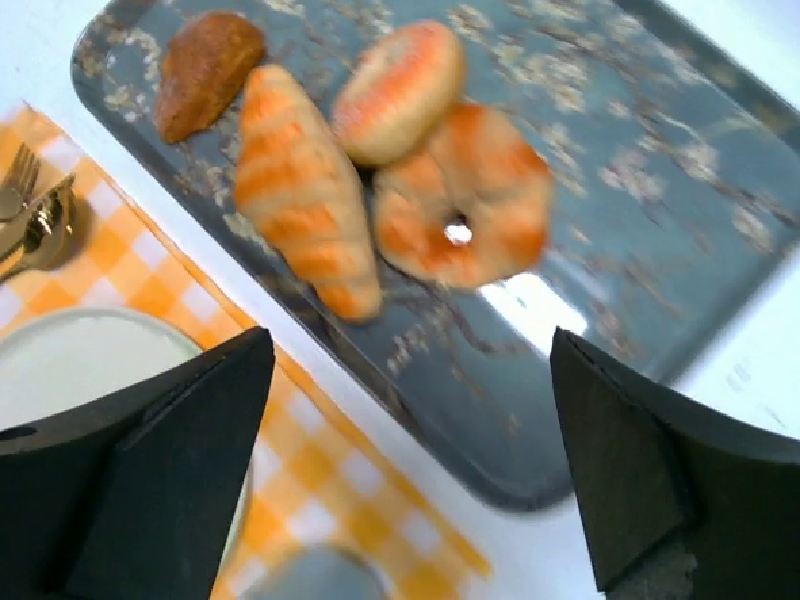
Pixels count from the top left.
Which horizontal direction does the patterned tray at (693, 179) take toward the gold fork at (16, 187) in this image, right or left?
Left

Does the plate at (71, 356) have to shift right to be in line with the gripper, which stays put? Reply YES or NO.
YES

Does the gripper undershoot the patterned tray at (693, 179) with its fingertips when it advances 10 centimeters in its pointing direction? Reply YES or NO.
YES

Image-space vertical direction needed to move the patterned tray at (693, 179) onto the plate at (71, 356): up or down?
Down

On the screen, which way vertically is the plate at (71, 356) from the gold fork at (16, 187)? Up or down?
Down

